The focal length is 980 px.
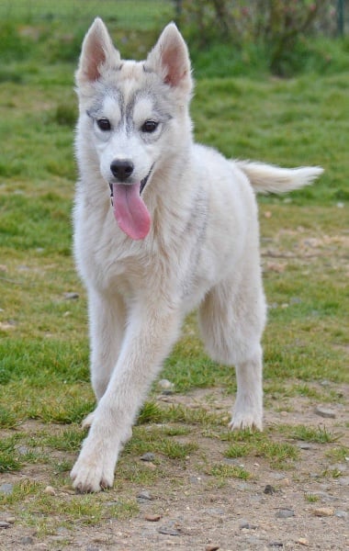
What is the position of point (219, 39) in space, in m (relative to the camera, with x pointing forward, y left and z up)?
(14.48, -0.67, 3.48)

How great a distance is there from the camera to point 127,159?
4.06m

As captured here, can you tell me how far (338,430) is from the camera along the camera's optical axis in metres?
5.06

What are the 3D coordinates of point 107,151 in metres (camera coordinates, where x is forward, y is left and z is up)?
(4.16, 0.28, 0.53)

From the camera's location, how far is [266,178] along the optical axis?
18.2 feet

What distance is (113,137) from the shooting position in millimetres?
4195

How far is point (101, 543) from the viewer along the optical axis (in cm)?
354

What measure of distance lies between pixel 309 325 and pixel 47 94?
7.61m

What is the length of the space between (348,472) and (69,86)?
401 inches

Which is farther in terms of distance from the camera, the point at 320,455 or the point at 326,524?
the point at 320,455

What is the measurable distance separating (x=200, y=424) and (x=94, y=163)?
1511mm

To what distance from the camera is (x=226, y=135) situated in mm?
11602

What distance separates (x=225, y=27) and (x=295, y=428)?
10.4 metres

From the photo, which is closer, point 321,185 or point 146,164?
point 146,164

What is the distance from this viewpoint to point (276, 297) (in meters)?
7.52

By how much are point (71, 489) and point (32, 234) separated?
187 inches

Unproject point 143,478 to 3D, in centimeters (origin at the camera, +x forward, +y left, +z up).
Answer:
(420, 13, -87)

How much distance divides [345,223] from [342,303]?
2.27 meters

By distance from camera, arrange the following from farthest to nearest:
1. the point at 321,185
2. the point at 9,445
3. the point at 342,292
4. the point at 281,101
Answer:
the point at 281,101, the point at 321,185, the point at 342,292, the point at 9,445

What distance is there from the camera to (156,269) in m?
4.36

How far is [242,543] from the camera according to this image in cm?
360

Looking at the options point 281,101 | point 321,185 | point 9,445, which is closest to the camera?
point 9,445

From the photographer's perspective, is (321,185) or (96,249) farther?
(321,185)
